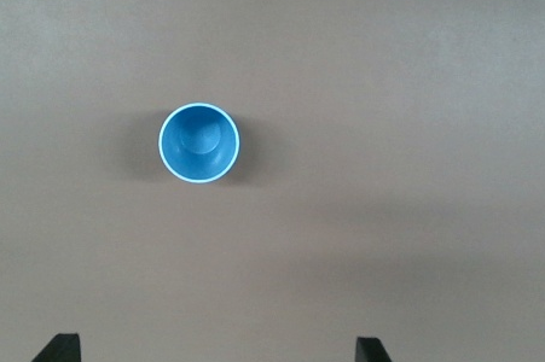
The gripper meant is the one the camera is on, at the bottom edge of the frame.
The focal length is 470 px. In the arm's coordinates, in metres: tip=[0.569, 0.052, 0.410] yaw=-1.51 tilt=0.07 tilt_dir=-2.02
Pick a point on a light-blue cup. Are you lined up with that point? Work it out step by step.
Light-blue cup: at (197, 135)
Where the gripper would land: (220, 176)
Gap right in the image ~ -0.026 m
Gap up in the image ~ 0.049 m
Image right, in the arm's axes = (cos(yaw), sin(yaw)) = (cos(-1.51), sin(-1.51)) = (0.061, -0.998)
Image up, in the arm's axes = (-sin(yaw), cos(yaw)) = (0.998, 0.061)
Move = gap right * image right + gap up * image up = -0.026 * (0.061, -0.998) + 0.049 * (0.998, 0.061) = (0.047, 0.029) m
Goal = tip + move = (0.569, 0.052) + (0.047, 0.029) = (0.616, 0.081) m
Length of the move = sqrt(0.047**2 + 0.029**2) = 0.055 m
Lined up (within 0.02 m)? 0.055 >= 0.02, so no
